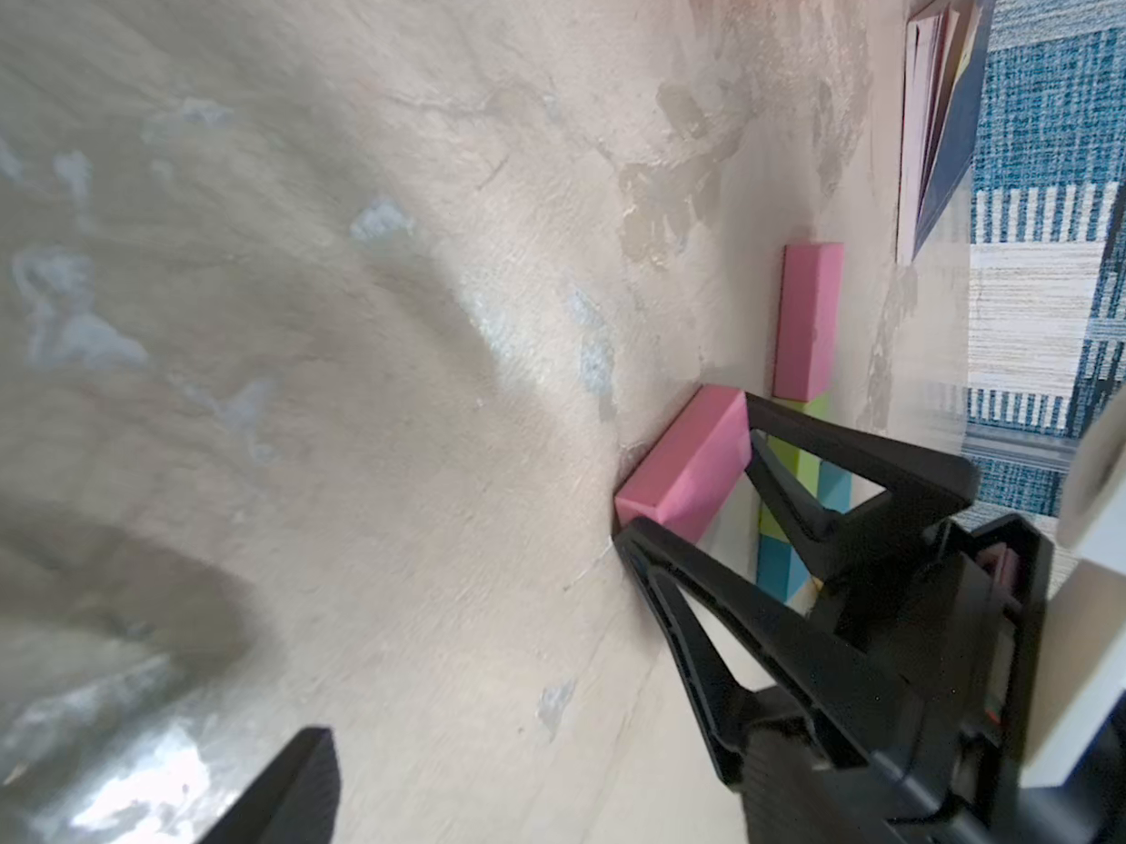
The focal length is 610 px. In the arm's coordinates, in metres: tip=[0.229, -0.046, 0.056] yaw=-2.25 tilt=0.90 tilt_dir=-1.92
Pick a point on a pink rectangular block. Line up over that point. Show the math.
Pink rectangular block: at (688, 471)
Spot straight below the gripper: (388, 657)
Error right in the picture ≈ 0.095 m
Error up in the picture ≈ 0.016 m
Picture right, in the arm's axes = (cos(yaw), sin(yaw)) = (cos(-2.25), sin(-2.25)) = (-0.628, -0.778)
Picture up, in the arm's axes = (-sin(yaw), cos(yaw)) = (0.778, -0.628)
Move = error right × picture right + error up × picture up = 0.095 × (-0.628, -0.778) + 0.016 × (0.778, -0.628) = (-0.047, -0.084) m
Goal = tip + move = (0.229, -0.046) + (-0.047, -0.084) = (0.182, -0.130) m
Distance to move = √((-0.047)² + (-0.084)²) = 0.096 m
Already lined up (within 0.02 m)? 0.096 ≥ 0.02, so no
